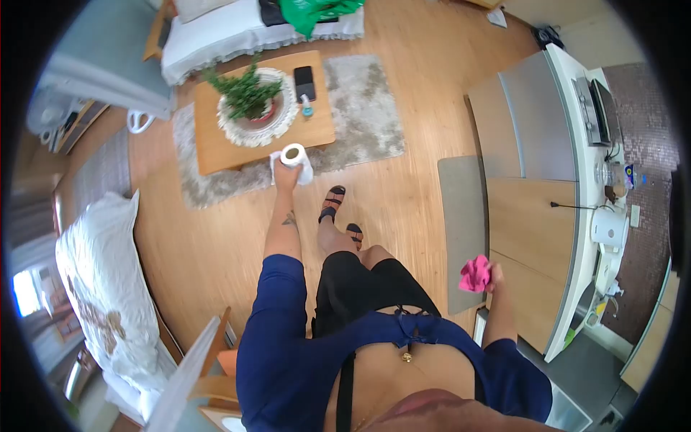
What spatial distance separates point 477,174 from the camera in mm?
1251

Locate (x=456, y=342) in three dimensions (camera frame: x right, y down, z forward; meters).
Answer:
(0.146, 0.162, 0.238)

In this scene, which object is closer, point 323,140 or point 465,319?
point 323,140

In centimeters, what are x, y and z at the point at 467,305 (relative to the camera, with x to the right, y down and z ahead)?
(92.7, 64.8, 143.5)

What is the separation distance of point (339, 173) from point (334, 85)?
52.5 cm

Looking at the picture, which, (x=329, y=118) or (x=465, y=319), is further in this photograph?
(x=465, y=319)

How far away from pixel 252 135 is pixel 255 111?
0.10 meters

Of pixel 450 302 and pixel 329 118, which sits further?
pixel 450 302

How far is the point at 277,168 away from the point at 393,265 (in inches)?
19.08

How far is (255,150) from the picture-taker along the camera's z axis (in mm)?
761

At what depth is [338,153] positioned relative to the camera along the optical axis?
115.4 centimetres

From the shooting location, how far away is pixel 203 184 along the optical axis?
3.582 ft

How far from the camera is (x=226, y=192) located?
3.714 ft

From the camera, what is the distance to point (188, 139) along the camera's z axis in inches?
40.48

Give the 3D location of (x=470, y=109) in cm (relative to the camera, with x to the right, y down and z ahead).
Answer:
(78.2, -71.8, 112.2)

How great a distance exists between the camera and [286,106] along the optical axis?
2.485 ft

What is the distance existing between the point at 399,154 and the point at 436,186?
308 millimetres

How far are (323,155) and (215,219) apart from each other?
0.74m

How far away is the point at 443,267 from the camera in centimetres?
136.4

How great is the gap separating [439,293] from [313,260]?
2.909 ft

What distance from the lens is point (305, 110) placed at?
0.70 m
